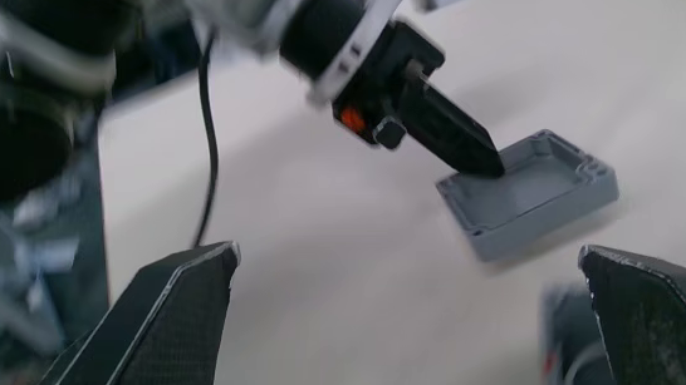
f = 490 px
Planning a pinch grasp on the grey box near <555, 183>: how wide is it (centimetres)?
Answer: ~7.6 cm
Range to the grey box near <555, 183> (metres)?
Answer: ~0.259 m
